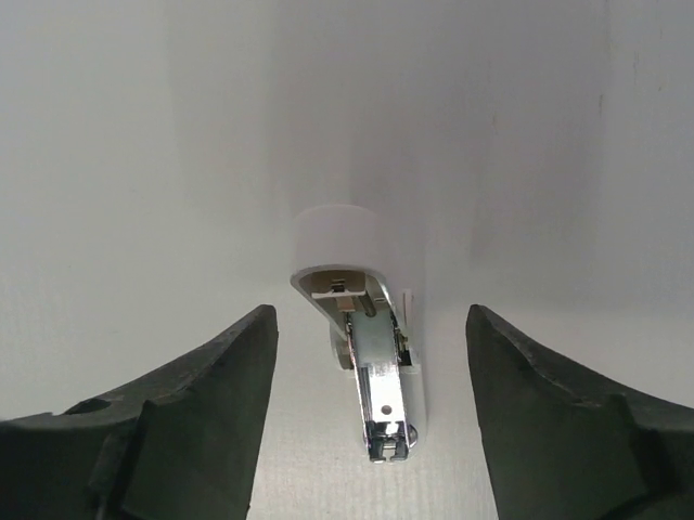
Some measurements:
Input: If you measured from the camera, would point (562, 467) or point (386, 372) be closer?
Output: Point (562, 467)
Input: I want the one farther from the camera, point (145, 445) or point (388, 150).
Output: Point (388, 150)
Input: What depth would a depth sensor at the camera report for point (403, 246) in metres?
Output: 0.168 m
